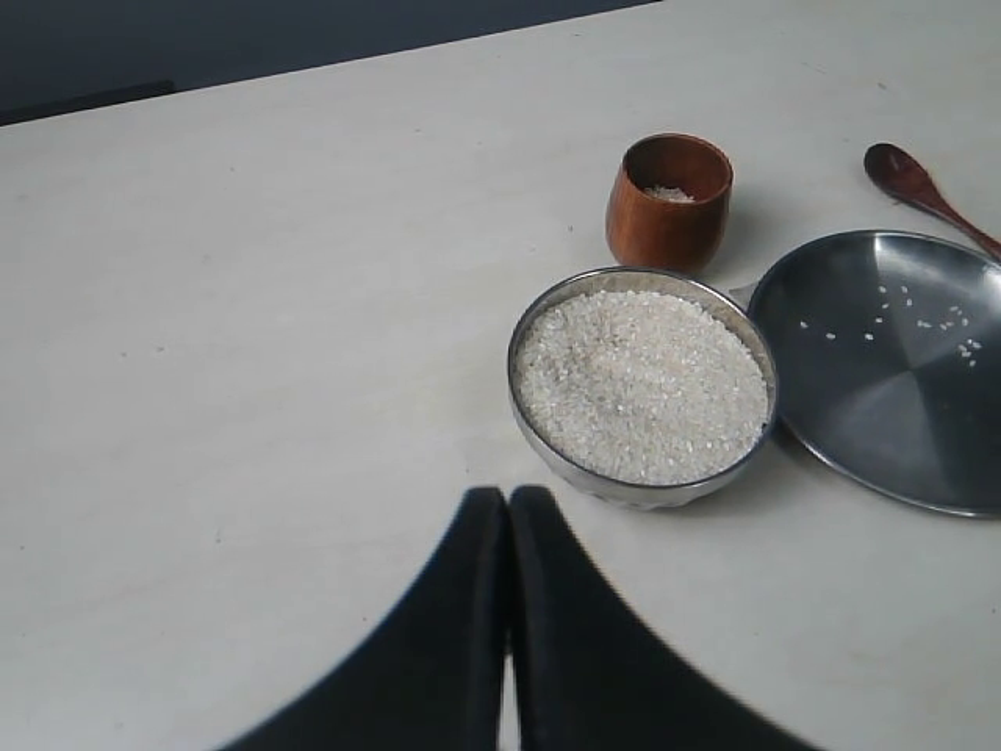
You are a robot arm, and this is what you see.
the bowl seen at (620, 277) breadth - 13.6 cm
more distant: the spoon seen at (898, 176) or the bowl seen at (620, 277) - the spoon
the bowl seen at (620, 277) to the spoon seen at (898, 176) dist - 27.4 cm
